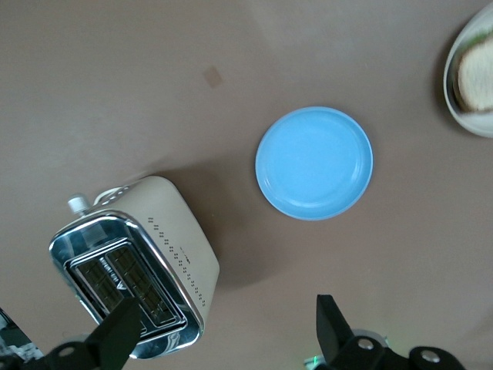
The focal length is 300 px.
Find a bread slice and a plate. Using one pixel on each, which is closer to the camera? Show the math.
Bread slice: pixel (473, 86), depth ~ 46.1 cm
Plate: pixel (313, 161), depth ~ 52.2 cm
Comparison: 46.1 < 52.2
Answer: bread slice
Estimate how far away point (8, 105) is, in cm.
52.9
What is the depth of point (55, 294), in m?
0.663
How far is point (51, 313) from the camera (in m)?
0.680
